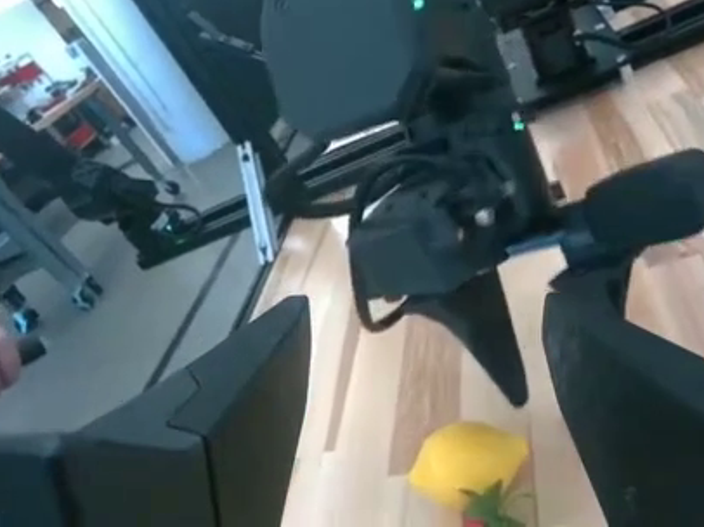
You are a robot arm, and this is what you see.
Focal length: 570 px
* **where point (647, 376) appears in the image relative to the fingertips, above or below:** below
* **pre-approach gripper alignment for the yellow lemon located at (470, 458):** right: 3.7 cm and down: 15.4 cm
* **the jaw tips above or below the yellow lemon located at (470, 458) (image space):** above
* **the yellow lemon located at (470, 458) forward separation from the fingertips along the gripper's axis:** 12.4 cm
